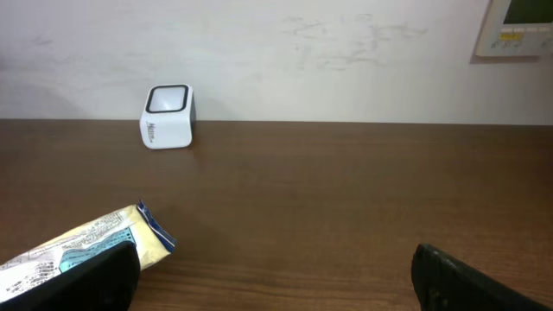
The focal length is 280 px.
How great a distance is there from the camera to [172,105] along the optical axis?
523 mm

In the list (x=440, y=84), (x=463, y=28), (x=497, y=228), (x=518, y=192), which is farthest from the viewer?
(x=440, y=84)

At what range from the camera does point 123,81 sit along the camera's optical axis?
612mm

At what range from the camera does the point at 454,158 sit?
1.561ft

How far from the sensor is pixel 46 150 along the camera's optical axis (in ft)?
1.74

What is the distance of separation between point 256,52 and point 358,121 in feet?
0.86

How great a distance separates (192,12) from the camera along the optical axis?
1.743 feet

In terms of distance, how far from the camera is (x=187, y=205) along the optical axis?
38.4 centimetres

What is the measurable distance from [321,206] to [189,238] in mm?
171

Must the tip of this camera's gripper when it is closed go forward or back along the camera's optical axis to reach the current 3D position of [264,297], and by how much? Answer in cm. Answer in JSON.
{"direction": "forward", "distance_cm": 16.8}

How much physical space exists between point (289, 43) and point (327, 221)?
360mm

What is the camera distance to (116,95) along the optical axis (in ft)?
2.07

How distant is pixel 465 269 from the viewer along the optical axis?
7.2 cm

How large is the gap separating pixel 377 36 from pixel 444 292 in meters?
0.54

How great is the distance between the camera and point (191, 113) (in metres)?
0.53

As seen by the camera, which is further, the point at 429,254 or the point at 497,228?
the point at 497,228

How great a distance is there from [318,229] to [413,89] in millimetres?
396

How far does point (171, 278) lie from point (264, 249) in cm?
10.1

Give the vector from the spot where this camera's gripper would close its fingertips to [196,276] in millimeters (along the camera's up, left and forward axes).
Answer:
(-90, 79, 189)

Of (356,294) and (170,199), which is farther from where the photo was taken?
(170,199)

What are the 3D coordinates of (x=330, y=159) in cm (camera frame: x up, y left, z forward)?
(-0.8, -9.7, 48.2)

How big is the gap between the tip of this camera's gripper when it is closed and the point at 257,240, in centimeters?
24.0

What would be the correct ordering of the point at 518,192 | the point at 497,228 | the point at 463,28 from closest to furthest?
the point at 497,228, the point at 518,192, the point at 463,28

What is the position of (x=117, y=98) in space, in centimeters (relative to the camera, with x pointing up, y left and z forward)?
(12.9, 35.5, 63.4)

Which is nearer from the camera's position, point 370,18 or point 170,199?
point 170,199

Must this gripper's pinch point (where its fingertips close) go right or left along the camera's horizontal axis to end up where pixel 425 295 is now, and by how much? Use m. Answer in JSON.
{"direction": "right", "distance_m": 0.047}

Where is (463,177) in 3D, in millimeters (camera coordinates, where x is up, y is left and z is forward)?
(-35, -291, 427)
